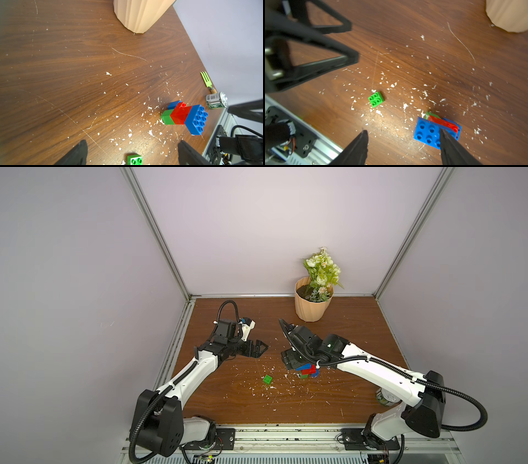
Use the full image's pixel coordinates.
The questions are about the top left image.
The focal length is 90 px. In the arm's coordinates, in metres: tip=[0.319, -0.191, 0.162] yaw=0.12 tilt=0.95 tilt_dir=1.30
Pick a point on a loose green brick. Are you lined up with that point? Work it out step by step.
Loose green brick: pixel (134, 159)
Spot straight below the gripper: (102, 133)
Offset right in the picture ≈ 0.075 m
Offset up in the picture ≈ -0.051 m
Picture right, in the arm's axes = (cos(yaw), sin(yaw)) = (cos(0.12), sin(0.12)) = (0.993, 0.120)
Picture up, in the arm's axes = (-sin(yaw), cos(yaw)) = (-0.120, 0.993)
Move = offset right · picture right + offset up · picture up = 0.075 · (0.993, 0.120) + (-0.051) · (-0.120, 0.993) = (0.081, -0.042) m
New position = tip + move = (0.319, -0.191) + (0.081, -0.042) = (0.400, -0.233) m
Distance to move = √(0.081² + (-0.042)²) = 0.091 m
Lined up (within 0.02 m)? 0.091 ≥ 0.02, so no
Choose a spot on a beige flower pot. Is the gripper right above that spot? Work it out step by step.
Beige flower pot: pixel (139, 15)
Spot straight below the gripper: (102, 133)
Offset right in the picture ≈ 0.061 m
Offset up in the picture ≈ 0.312 m
Picture right, in the arm's axes = (cos(yaw), sin(yaw)) = (cos(0.12), sin(0.12)) = (0.993, 0.120)
Picture up, in the arm's axes = (-sin(yaw), cos(yaw)) = (-0.120, 0.993)
Move = offset right · picture right + offset up · picture up = 0.061 · (0.993, 0.120) + 0.312 · (-0.120, 0.993) = (0.023, 0.317) m
New position = tip + move = (0.319, -0.191) + (0.023, 0.317) = (0.342, 0.126) m
Distance to move = √(0.023² + 0.317²) = 0.318 m
Lined up (within 0.02 m)? 0.318 ≥ 0.02, so no
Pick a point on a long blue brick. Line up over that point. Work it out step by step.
Long blue brick: pixel (197, 119)
Spot straight below the gripper: (102, 133)
Offset right in the picture ≈ 0.178 m
Offset up in the picture ≈ 0.027 m
Picture right, in the arm's axes = (cos(yaw), sin(yaw)) = (cos(0.12), sin(0.12)) = (0.993, 0.120)
Picture up, in the arm's axes = (-sin(yaw), cos(yaw)) = (-0.120, 0.993)
Move = offset right · picture right + offset up · picture up = 0.178 · (0.993, 0.120) + 0.027 · (-0.120, 0.993) = (0.174, 0.048) m
New position = tip + move = (0.319, -0.191) + (0.174, 0.048) = (0.493, -0.143) m
Distance to move = √(0.174² + 0.048²) = 0.180 m
Lined up to begin with (within 0.02 m)? 0.180 ≥ 0.02, so no
